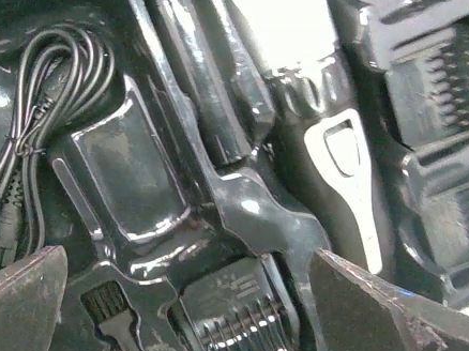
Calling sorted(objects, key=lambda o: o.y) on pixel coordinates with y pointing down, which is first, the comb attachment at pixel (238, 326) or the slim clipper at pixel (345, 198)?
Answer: The slim clipper
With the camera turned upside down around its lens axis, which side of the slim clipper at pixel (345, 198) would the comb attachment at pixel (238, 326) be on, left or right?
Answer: Right
